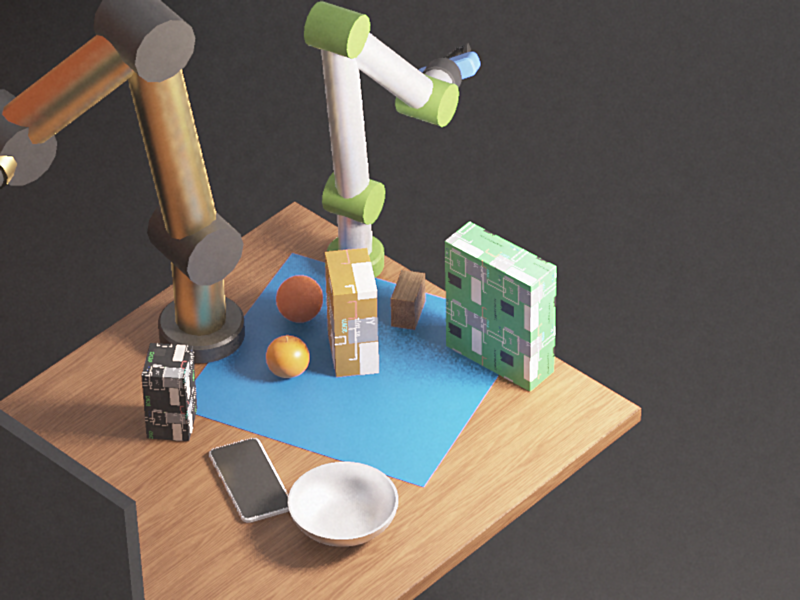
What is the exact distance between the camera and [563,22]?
6.988 metres

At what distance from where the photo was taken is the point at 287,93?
6.830 meters

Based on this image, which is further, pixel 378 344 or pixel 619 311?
pixel 619 311

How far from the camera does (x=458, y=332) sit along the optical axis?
5.301 metres

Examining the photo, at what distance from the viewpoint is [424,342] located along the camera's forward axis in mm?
5348

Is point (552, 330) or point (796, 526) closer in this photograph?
point (552, 330)

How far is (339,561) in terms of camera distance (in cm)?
500.3

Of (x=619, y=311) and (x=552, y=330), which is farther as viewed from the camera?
(x=619, y=311)

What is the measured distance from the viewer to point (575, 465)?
5163 millimetres

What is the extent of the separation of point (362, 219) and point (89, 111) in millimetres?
1551

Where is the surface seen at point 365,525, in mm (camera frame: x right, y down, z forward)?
(-49, 323, 5050)

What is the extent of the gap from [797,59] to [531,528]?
1401 millimetres

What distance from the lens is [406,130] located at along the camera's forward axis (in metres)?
6.737

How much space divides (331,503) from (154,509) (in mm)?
256

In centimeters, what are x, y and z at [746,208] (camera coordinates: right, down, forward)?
(64.3, -17.0, 654.6)

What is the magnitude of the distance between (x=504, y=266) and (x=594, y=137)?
1592 mm

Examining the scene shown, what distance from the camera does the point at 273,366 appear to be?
5263 mm
